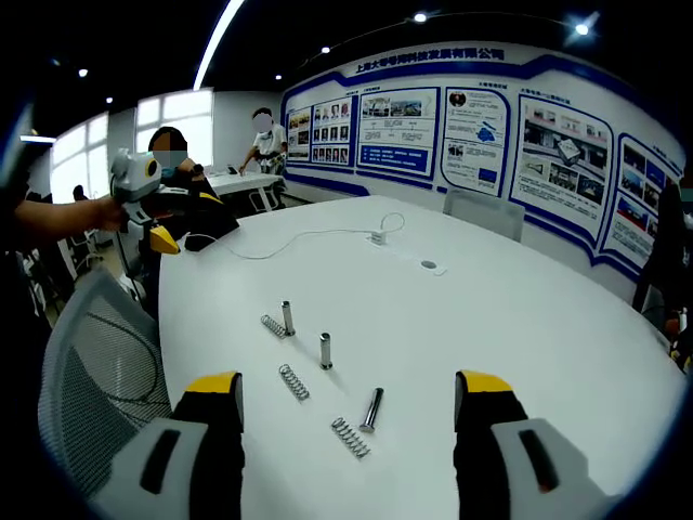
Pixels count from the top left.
Q1. camera to the surface at (388, 103) longer than camera to the surface at (531, 157)?
A1. Yes.

Q2. Compute the depth of the surface at (306, 138) in camera coordinates. (in cm) Digits only.
A2. 355

Q3. Estimate depth: the surface at (224, 267). (in cm) Digits only.
A3. 50

